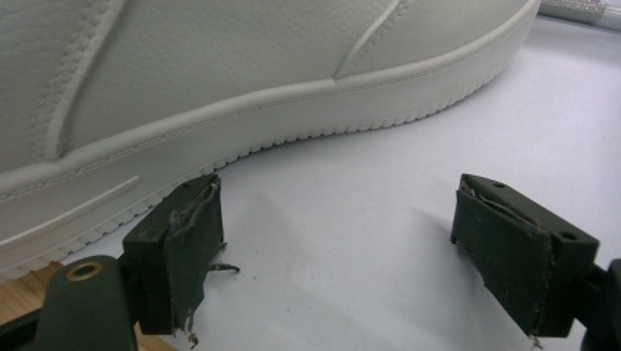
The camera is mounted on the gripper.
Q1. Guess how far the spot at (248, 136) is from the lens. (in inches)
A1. 4.4 in.

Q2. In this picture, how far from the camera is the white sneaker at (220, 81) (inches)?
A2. 3.6 in.

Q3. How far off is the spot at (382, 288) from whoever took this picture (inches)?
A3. 3.7 in.

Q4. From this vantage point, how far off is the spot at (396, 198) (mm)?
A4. 113 mm.

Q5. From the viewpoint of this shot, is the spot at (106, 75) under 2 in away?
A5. No.

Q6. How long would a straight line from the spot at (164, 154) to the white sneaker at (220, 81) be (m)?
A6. 0.030 m.

